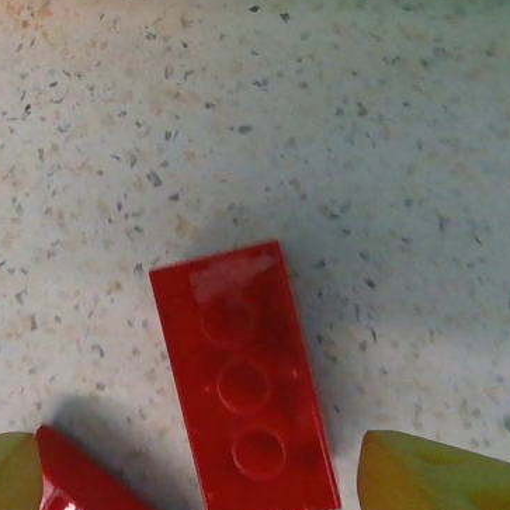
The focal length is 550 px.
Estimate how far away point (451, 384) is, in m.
0.140
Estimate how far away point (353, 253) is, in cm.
14.4
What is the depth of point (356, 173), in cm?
14.3
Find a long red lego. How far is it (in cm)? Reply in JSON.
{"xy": [239, 363], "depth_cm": 13.0}
